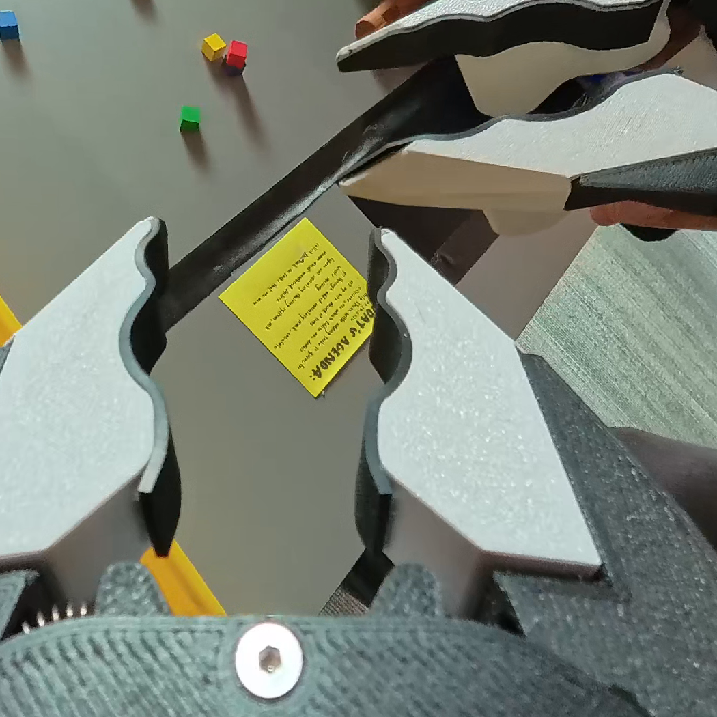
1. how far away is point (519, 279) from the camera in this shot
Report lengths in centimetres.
Around 39.7 cm.
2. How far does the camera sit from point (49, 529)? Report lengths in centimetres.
Approximately 6.3 cm.
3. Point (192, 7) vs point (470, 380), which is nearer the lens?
Point (470, 380), I think.
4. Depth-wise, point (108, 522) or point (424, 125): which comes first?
The nearer one is point (108, 522).
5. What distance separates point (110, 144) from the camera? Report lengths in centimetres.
Roughly 27.8 cm.
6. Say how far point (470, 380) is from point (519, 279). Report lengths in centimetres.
Estimated: 32.4 cm.
